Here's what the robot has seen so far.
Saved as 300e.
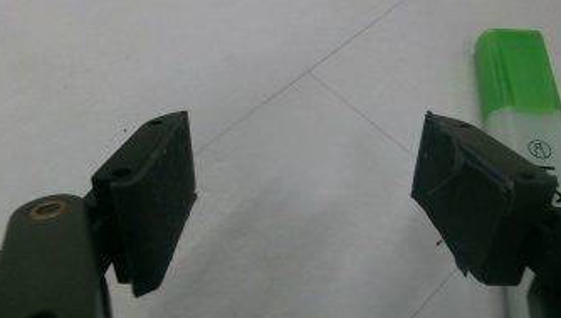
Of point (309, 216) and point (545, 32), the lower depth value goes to point (309, 216).
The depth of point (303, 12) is one hundred seventy-nine millimetres.
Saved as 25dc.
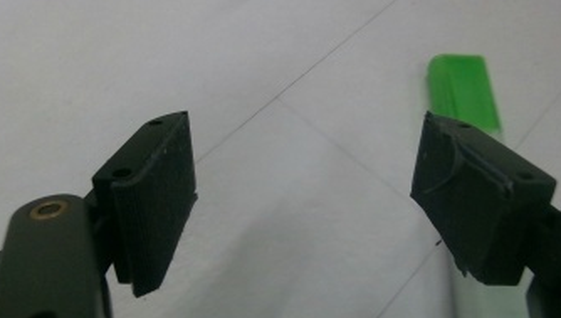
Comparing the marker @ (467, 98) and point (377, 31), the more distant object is point (377, 31).
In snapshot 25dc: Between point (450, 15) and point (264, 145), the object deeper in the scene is point (450, 15).
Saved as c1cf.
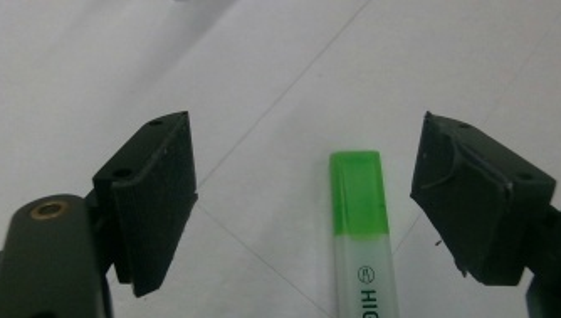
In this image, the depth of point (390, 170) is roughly one hundred eighty-three millimetres.
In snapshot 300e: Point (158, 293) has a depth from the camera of one hundred sixteen millimetres.
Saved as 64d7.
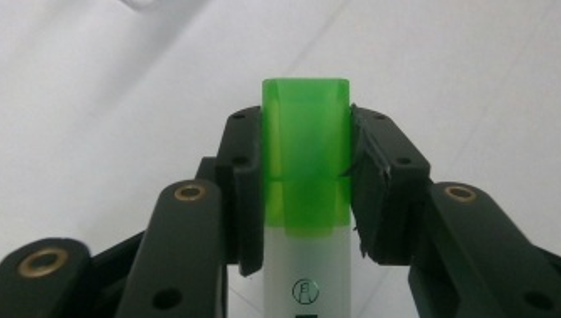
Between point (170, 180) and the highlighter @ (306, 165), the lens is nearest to the highlighter @ (306, 165).
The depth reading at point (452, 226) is sixty-nine millimetres.
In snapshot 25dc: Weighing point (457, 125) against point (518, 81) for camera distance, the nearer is point (457, 125).
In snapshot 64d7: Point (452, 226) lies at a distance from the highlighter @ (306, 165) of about thirty-four millimetres.
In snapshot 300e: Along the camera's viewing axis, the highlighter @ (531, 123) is one hundred twenty-four millimetres out.
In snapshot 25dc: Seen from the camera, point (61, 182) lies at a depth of one hundred fifty-five millimetres.
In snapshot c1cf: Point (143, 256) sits eighty millimetres from the camera.
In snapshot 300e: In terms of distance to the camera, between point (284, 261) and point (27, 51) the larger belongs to point (27, 51).
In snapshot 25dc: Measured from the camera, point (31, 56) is one hundred ninety-four millimetres away.
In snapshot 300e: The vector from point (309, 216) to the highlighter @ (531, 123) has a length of eighty-two millimetres.
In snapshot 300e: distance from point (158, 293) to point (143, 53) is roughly one hundred eleven millimetres
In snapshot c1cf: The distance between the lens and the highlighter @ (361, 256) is one hundred fifty-four millimetres.
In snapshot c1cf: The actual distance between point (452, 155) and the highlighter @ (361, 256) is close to seventy-seven millimetres.
